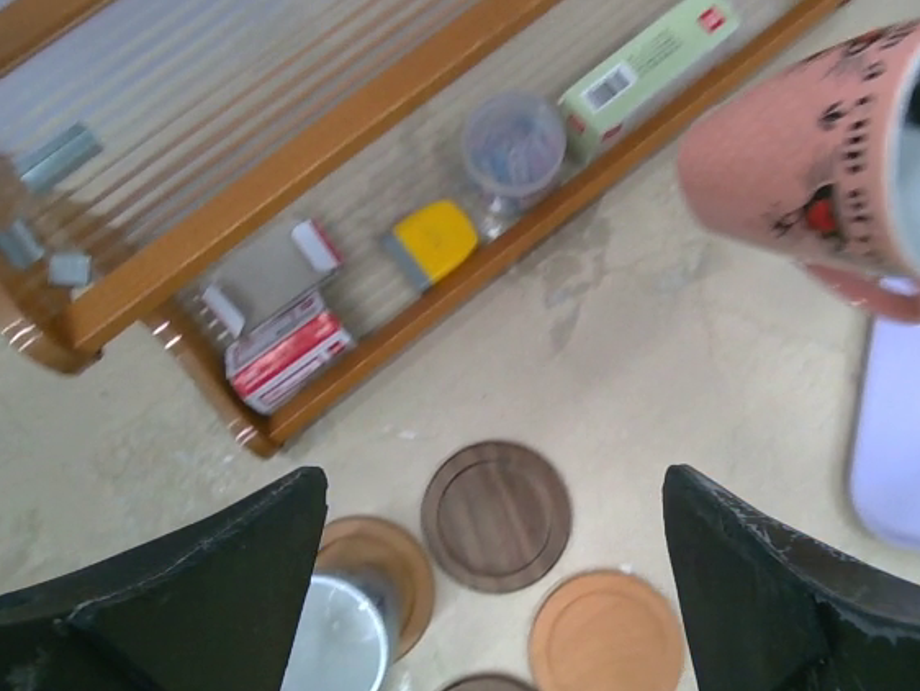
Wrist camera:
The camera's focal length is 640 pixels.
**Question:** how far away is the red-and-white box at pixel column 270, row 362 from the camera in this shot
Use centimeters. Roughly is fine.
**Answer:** 36 centimeters

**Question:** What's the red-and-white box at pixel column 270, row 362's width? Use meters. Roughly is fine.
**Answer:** 0.07 meters

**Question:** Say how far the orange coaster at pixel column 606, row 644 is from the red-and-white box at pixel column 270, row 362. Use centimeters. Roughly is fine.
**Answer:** 25 centimeters

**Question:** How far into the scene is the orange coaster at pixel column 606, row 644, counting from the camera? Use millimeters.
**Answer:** 374 millimeters

